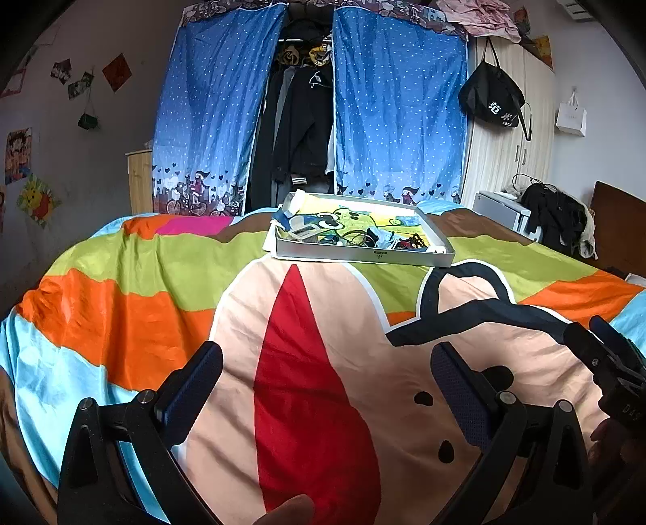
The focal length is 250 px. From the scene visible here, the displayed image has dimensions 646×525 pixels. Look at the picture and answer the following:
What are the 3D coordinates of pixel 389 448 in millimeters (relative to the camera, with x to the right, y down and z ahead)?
(61, 164, 183)

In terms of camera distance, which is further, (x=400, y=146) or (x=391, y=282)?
(x=400, y=146)

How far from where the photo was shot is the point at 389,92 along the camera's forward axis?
90.6 cm

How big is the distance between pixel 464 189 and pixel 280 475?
4.574 feet

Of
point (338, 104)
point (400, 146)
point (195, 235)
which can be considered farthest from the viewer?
point (400, 146)

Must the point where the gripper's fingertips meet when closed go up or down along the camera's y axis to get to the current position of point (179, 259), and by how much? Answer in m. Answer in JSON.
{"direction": "up", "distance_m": 0.061}

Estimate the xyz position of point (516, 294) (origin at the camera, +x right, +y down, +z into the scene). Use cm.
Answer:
(42.2, 4.9, 42.4)

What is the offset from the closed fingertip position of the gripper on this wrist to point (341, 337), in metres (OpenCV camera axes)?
(0.027, 0.065, 0.240)

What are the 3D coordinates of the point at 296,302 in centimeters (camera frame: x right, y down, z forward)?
(-4.4, 4.9, 39.0)

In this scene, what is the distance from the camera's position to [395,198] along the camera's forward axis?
1.12 meters

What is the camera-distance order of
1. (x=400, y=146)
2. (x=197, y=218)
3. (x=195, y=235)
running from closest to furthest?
1. (x=195, y=235)
2. (x=197, y=218)
3. (x=400, y=146)

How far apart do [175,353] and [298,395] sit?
15.8 centimetres

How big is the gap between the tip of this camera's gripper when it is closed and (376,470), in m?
0.15

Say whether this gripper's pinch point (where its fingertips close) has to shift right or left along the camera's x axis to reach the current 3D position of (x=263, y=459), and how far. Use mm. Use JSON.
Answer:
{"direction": "left", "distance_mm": 58}

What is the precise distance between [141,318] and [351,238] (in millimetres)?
419

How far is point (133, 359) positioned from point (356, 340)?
32.5 cm

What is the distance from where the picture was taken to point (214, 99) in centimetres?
89.3

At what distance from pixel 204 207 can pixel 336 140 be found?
29.42 inches

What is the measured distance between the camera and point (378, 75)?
0.87 m

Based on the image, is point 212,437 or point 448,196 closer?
point 212,437

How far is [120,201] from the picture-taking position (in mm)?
1336

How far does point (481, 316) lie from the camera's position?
0.38 meters

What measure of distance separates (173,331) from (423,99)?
1.28 m

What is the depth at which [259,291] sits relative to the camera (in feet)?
1.26

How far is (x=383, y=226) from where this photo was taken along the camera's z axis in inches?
22.50

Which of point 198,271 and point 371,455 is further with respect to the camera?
point 198,271

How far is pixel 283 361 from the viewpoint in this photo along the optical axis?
0.32m
